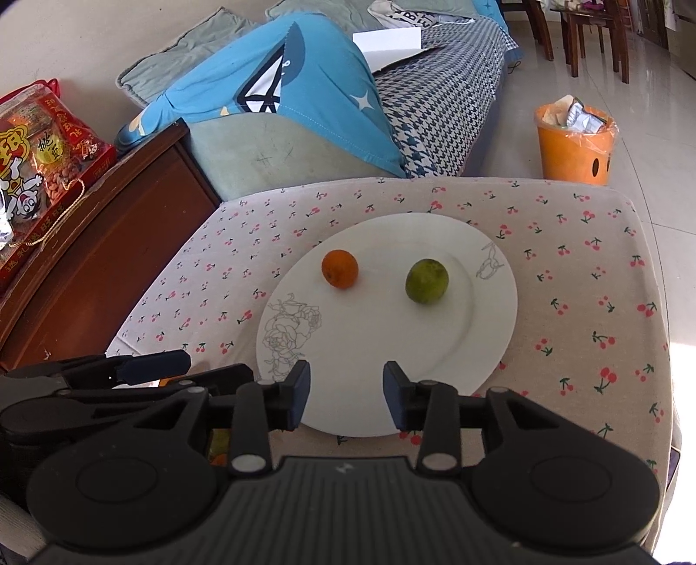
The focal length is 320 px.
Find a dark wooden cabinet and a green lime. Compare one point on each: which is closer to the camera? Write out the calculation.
Dark wooden cabinet: at (109, 243), depth ≈ 37.3 cm
Green lime: at (426, 281), depth ≈ 22.0 cm
Compare the depths: 22.0 < 37.3
Answer: green lime
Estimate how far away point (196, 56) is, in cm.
59.0
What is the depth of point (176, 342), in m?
0.32
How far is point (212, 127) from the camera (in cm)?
40.3
